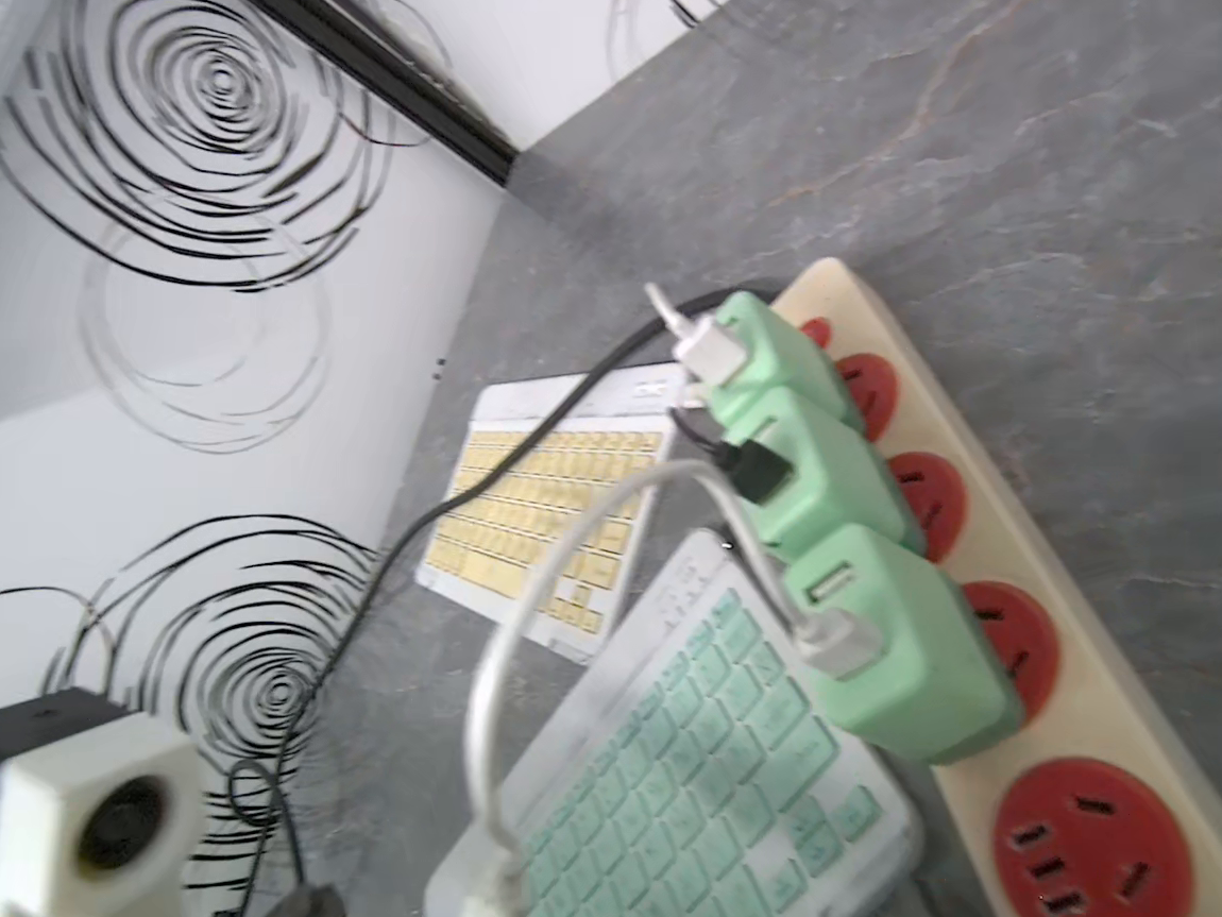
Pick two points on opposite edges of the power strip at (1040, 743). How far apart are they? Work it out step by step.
Physical size ~ 4.9 cm
Edge pixels: (948, 806), (1137, 679)
Size in the image = sqrt((1137 - 948)**2 + (806 - 679)**2) = 228 px
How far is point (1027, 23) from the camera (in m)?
0.27
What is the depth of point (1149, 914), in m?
0.14
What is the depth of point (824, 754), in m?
0.23
